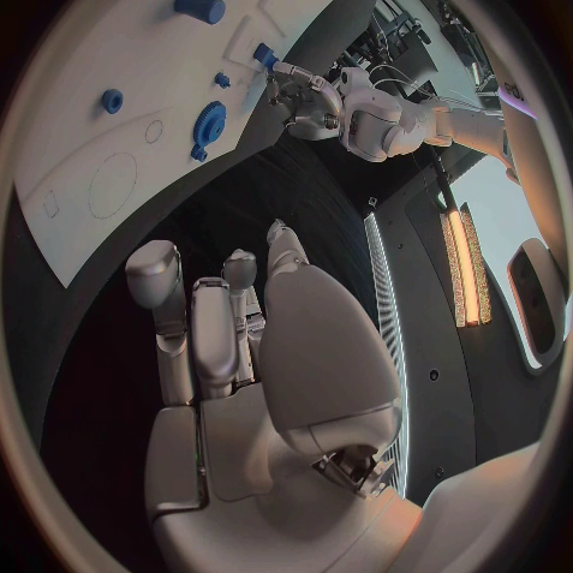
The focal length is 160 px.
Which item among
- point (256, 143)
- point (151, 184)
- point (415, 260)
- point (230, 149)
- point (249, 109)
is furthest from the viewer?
point (415, 260)

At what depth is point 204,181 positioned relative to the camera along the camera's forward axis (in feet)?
1.093

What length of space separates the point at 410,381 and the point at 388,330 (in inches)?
16.59

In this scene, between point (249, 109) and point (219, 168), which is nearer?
point (249, 109)

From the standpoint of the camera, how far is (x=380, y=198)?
2.138m

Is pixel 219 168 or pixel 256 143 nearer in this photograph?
pixel 219 168

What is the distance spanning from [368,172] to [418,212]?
905 millimetres

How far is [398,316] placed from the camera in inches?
51.54

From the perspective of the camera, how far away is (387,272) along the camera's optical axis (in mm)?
1623

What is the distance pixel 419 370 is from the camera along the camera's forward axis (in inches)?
37.44

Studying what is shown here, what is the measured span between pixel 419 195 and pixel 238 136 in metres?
2.399

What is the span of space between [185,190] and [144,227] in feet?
0.365

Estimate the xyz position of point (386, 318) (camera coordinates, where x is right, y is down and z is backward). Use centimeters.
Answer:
(95.2, 24.7, -136.9)

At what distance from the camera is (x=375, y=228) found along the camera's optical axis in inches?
80.53

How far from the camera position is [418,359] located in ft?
3.270

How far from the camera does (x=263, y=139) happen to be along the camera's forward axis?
51.0 centimetres

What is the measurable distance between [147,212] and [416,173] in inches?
120.23

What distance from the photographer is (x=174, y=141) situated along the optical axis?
14.5 centimetres

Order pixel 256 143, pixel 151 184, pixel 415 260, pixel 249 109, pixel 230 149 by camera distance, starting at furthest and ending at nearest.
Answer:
pixel 415 260
pixel 256 143
pixel 230 149
pixel 249 109
pixel 151 184

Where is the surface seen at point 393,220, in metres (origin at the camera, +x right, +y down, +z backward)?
(1.447, -0.712, -1.850)

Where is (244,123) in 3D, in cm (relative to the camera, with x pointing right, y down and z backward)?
(-9.1, -28.8, -28.0)

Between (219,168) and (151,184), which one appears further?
(219,168)
